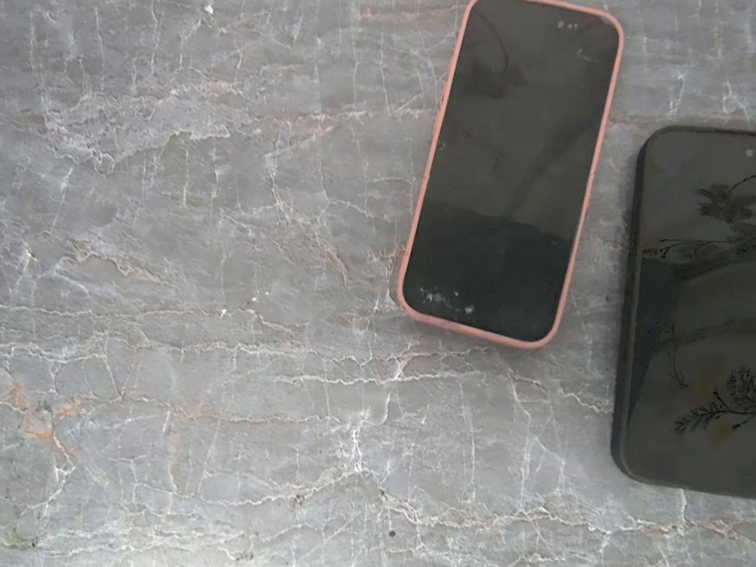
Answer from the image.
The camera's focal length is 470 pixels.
Q: Which side should I shove the black phone at [717, 310] from, left or right, so it slides out of the frame across the closer side edge?
A: left
Q: Hit the black phone at [717, 310] from its right side, as seen in the image: would it move toward the picture's middle?
A: yes
